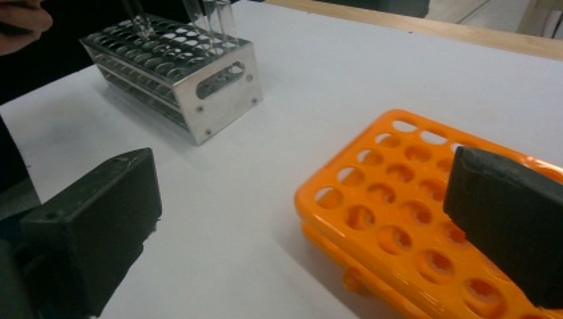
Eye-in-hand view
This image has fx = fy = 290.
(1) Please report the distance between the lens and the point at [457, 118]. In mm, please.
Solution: about 285 millimetres
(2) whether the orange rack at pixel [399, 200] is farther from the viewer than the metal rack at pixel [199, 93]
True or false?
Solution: false
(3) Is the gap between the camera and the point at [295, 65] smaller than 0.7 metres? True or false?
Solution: true
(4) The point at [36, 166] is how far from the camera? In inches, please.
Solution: about 12.8 inches
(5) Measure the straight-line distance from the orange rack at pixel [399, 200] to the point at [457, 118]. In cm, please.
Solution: about 16.6 centimetres
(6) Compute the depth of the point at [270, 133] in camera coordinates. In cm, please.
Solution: about 30.9 centimetres
